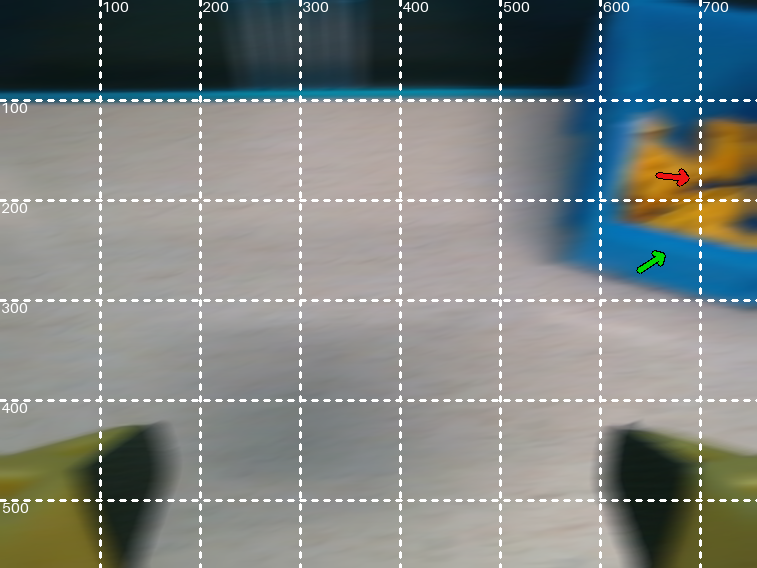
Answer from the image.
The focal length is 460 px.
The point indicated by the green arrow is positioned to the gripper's right.
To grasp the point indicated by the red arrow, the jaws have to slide right.
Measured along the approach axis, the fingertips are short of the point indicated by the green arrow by 7.9 inches.
